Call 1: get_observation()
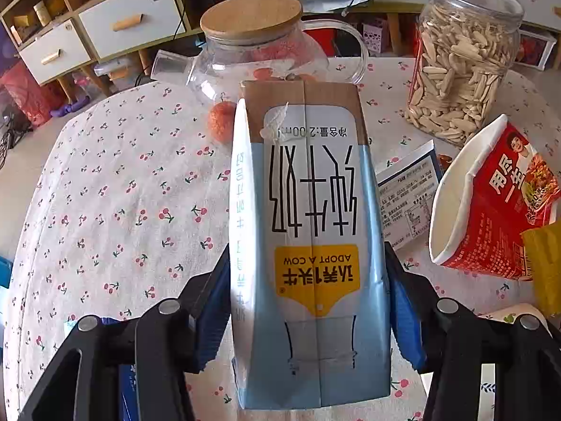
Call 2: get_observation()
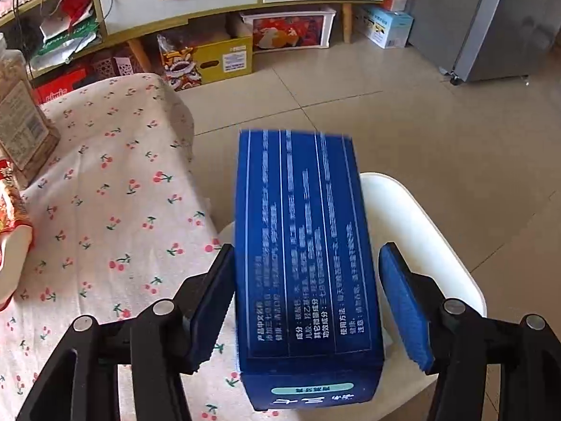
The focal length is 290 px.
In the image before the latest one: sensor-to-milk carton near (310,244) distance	3.6 inches.
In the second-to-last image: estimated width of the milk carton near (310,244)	2.0 inches.
